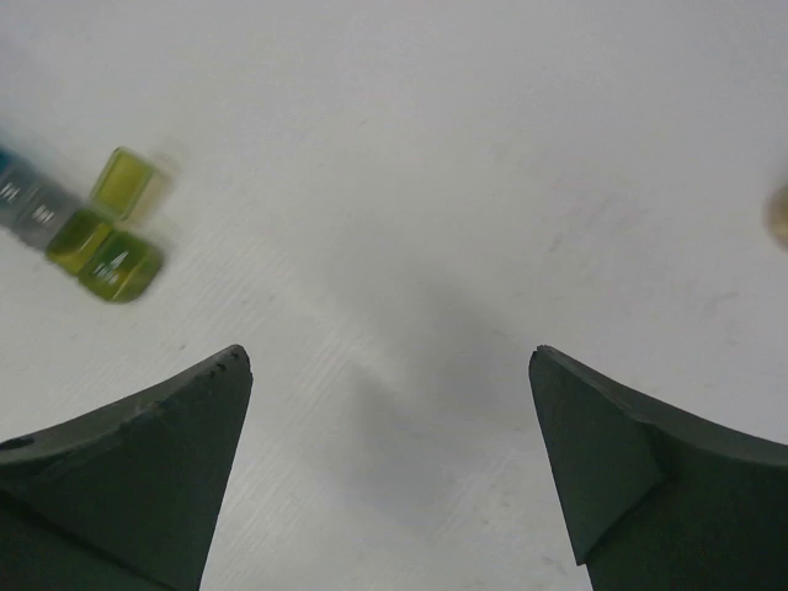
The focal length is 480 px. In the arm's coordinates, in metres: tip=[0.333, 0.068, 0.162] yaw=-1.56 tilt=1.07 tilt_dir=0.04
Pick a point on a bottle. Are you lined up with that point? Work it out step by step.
Bottle: pixel (107, 259)
Where the gripper would land if lowered vertically: (402, 371)
Offset right in the picture ≈ -0.177 m
Offset up in the picture ≈ 0.065 m
Picture right, in the arm's axes = (cos(yaw), sin(yaw)) = (cos(-1.56), sin(-1.56)) = (0.011, -1.000)
Picture up, in the arm's axes = (-sin(yaw), cos(yaw)) = (1.000, 0.011)
Move = offset right × picture right + offset up × picture up = -0.177 × (0.011, -1.000) + 0.065 × (1.000, 0.011) = (0.063, 0.178) m
New position = tip + move = (0.333, 0.068) + (0.063, 0.178) = (0.396, 0.246) m
Distance to move = √(0.063² + 0.178²) = 0.189 m
Lined up (within 0.02 m)? 0.189 ≥ 0.02, so no
